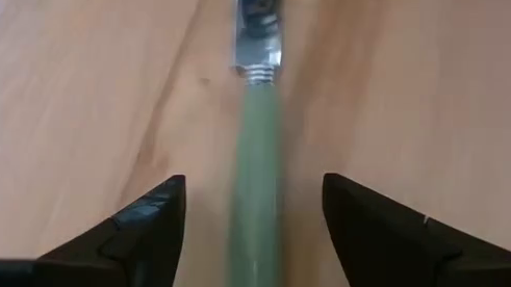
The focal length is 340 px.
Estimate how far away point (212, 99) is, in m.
0.124
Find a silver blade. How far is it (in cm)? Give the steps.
Pixel: (257, 11)
Opposite edges: (236, 9), (278, 9)
Apparent size = 278 - 236 = 42 px
Real size ≈ 1.6 cm
Distance from the camera = focal length * real size / apparent size = 340 * 1.6 / 42 = 13.0 cm
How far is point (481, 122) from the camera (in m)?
0.106
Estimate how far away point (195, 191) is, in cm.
11.3
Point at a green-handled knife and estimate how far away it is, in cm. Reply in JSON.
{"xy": [253, 271], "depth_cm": 10.1}
